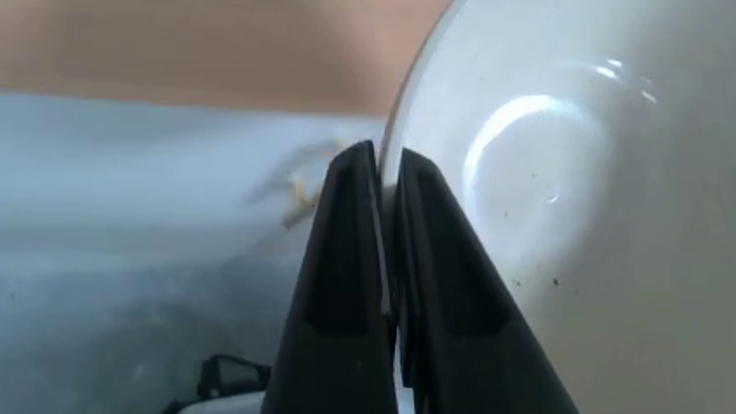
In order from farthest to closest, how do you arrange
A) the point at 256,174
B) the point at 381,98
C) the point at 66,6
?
the point at 256,174 > the point at 381,98 > the point at 66,6

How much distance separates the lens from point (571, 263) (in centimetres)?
17.0

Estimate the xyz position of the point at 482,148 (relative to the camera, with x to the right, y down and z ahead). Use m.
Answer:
(0.032, -0.016, 0.159)

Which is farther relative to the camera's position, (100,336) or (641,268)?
(100,336)

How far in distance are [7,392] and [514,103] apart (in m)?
0.897

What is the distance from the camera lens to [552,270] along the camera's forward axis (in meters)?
0.170

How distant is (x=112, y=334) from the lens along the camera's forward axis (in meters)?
0.863

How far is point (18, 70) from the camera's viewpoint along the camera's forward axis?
0.590ft

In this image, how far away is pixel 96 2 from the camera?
7.79 inches

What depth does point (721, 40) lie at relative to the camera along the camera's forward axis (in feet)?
0.480

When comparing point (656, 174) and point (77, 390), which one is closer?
point (656, 174)

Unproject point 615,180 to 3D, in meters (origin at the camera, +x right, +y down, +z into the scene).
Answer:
(0.071, -0.008, 0.167)

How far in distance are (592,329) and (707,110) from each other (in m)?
0.068

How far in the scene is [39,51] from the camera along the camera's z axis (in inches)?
7.26

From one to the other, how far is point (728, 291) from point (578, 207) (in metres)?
0.044

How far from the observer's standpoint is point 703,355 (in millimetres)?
154

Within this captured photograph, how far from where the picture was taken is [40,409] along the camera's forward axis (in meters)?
0.810

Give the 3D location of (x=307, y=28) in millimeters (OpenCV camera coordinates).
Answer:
(-26, -75, 236)

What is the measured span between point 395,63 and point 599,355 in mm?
150

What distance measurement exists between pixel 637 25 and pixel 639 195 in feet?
0.158

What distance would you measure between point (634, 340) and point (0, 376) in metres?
0.897

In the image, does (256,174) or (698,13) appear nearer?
(698,13)

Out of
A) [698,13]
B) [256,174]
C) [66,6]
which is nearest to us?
[698,13]
